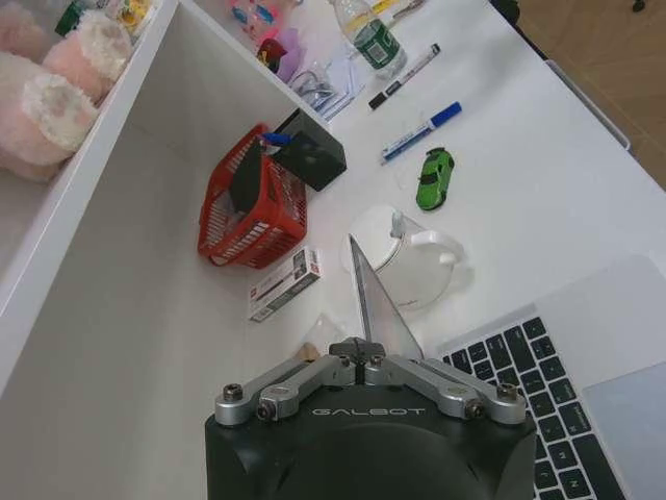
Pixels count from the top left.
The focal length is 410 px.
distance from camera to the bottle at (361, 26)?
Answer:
674 mm.
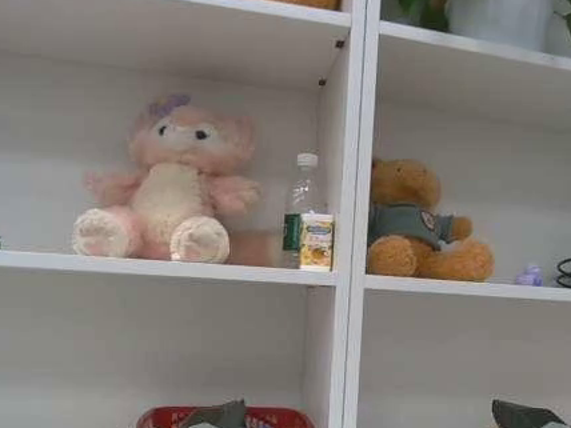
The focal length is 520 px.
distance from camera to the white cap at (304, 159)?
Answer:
784 mm.
